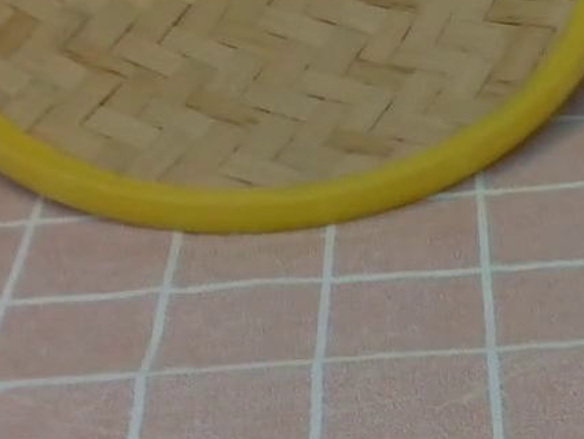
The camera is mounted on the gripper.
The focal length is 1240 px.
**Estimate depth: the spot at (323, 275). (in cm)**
The spot at (323, 275) lies at roughly 37.3 centimeters from the camera.

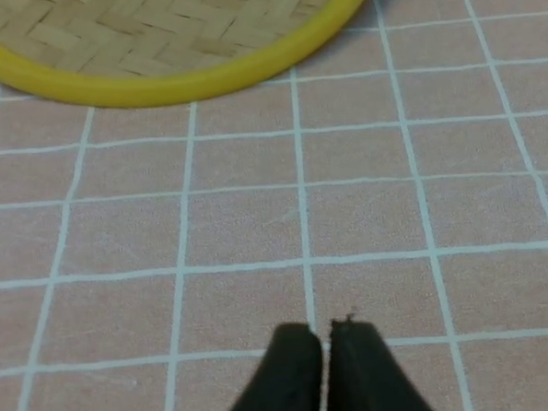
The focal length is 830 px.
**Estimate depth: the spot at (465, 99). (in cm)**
The spot at (465, 99) lies at roughly 37.6 centimeters from the camera.

